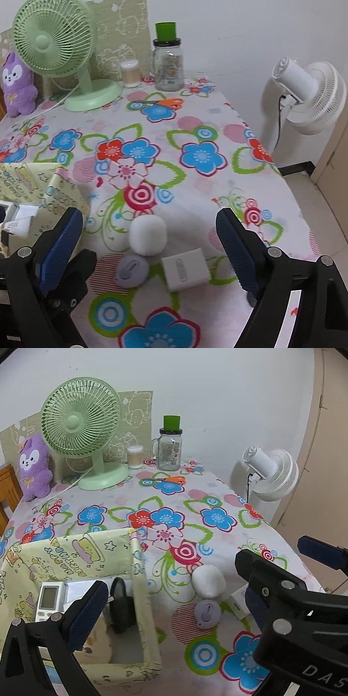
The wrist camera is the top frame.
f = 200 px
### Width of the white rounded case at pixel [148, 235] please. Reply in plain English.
My estimate is 4.6 centimetres.

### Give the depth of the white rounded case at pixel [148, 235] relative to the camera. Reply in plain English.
Its depth is about 22.8 centimetres.

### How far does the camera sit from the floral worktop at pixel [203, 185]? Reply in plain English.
It's roughly 29.4 centimetres from the lens.

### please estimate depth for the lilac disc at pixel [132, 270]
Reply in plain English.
20.3 centimetres or so.

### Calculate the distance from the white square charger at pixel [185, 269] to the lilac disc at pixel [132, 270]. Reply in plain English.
approx 6.1 centimetres

